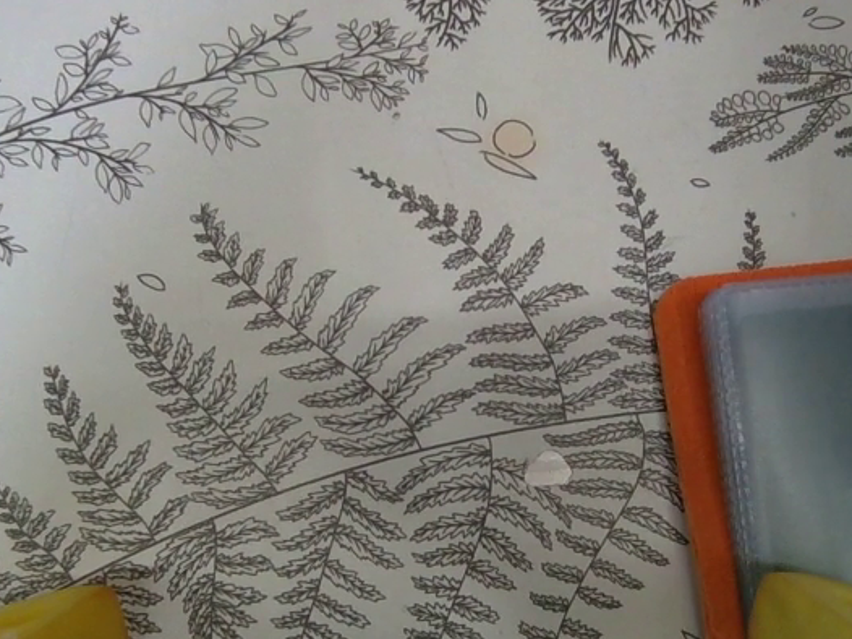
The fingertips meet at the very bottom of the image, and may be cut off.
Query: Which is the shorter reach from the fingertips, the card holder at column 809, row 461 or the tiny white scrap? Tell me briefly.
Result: The nearer one: the tiny white scrap.
